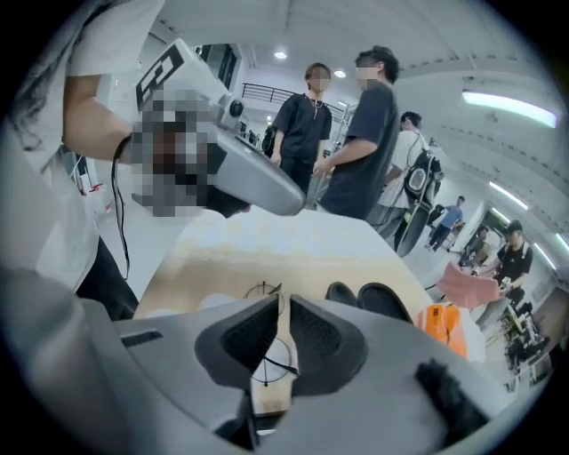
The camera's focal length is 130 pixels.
- Can you tell how much farther the camera is from the surface at (299, 221) than from the surface at (220, 233)? A rough figure will do.
- 0.12 metres.
- Tell me by how much the surface at (367, 205) is farther from the camera than the surface at (290, 244). A rough figure will do.
- 0.36 metres.
- Tell me which of the surface at (201, 249) and the surface at (279, 224) is more distant from the lens.
- The surface at (279, 224).
- What's the range from the camera to the surface at (377, 299)? A rough figure will do.
- 0.18 metres.
